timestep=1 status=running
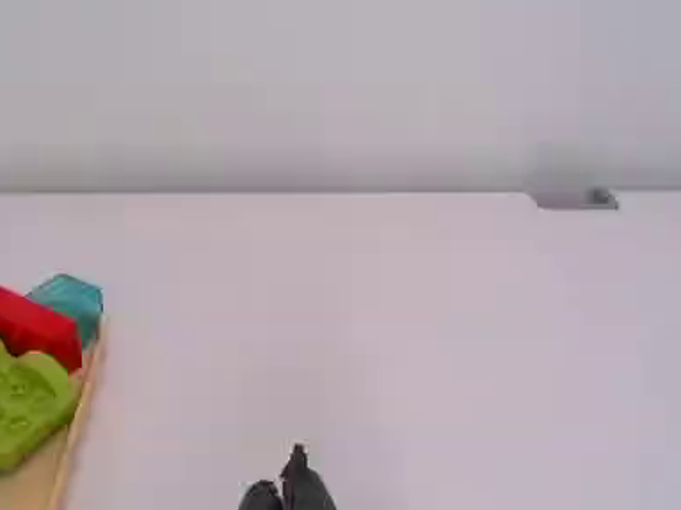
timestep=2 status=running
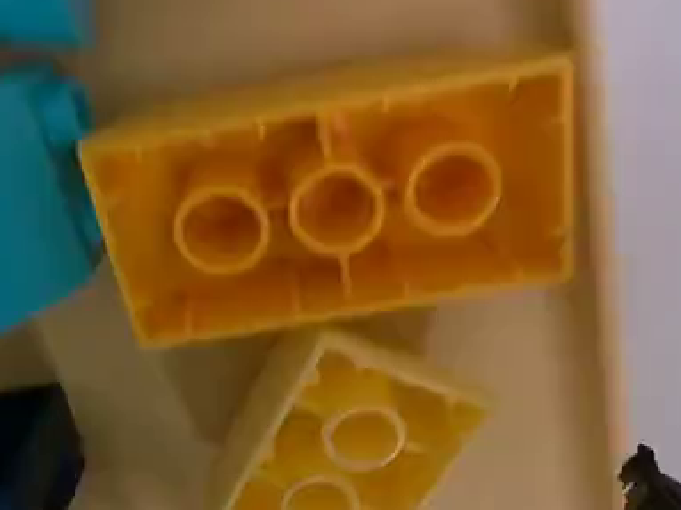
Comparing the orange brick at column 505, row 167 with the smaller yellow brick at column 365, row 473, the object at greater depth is the smaller yellow brick.
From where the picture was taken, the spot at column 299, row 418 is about 11.9 cm away.
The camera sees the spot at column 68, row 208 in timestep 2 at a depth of 10.1 cm.
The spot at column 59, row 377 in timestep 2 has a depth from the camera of 13.2 cm.
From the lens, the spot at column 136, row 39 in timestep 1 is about 52.0 cm away.
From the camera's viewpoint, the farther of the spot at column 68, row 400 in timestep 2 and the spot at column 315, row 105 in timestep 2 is the spot at column 68, row 400 in timestep 2.
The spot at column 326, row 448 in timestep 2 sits 11.7 cm from the camera.
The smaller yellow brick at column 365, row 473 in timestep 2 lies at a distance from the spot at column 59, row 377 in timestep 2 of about 6.2 cm.
